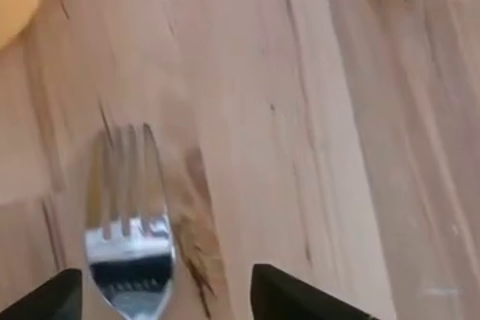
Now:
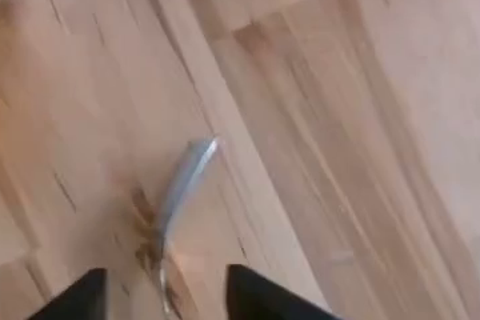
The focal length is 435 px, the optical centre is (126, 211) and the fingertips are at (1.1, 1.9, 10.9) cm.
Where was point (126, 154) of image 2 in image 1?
[190, 104]
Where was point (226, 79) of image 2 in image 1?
[338, 35]
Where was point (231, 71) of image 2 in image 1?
[347, 26]
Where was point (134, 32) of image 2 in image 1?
out of view
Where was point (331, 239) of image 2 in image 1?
[430, 266]
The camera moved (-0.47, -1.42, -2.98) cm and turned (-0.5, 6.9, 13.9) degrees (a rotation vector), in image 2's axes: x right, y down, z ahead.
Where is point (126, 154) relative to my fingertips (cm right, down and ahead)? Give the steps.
Match in image 1: (190, 104)
Lens distortion: small
Without the rotation = (190, 104) rotated by (0.5, -6.9, -13.9) degrees = (110, 95)
Disparity in y = 95 - 154 = -59 px
Pixels from centre = 95 - 211 = -116 px
Depth = (focal length * move down - pixels from centre * move ahead) / disparity = (435 * (-1.42) - (-116) * (-2.98)) / (-59) = (-617.7 - 345.68) / (-59) = -963.38 / (-59) = 16.3 cm
Right of the camera = (x - centre x) * depth / focal length = (126 - 126) * 16.3 / 435 = 0.0 cm
Down from the camera = (y - centre y) * depth / focal length = (154 - 211) * 16.3 / 435 = -2.1 cm
From the fingertips = (right, down, depth) - fingertips = (0.0, -2.1, 16.3) - (1.1, 1.9, 10.9) = (-1.1, -4.0, 5.4) cm
Between the fingers? no
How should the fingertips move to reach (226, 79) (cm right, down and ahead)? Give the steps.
Match in image 1: (338, 35)
Lens distortion: small
Without the rotation = (338, 35) rotated by (0.5, -6.9, -13.9) degrees = (232, 0)
Disparity in y = 0 - 79 = -79 px
Pixels from centre = 0 - 211 = -211 px
Depth = (focal length * move down - pixels from centre * move ahead) / disparity = (435 * (-1.42) - (-211) * (-2.98)) / (-79) = (-617.7 - 628.78) / (-79) = -1246.48 / (-79) = 15.8 cm
Right of the camera = (x - centre x) * depth / focal length = (226 - 126) * 15.8 / 435 = 3.6 cm
Down from the camera = (y - centre y) * depth / focal length = (79 - 211) * 15.8 / 435 = -4.8 cm
From the fingertips = (right, down, depth) - fingertips = (3.6, -4.8, 15.8) - (1.1, 1.9, 10.9) = (2.5, -6.7, 4.9) cm
Between the fingers? no
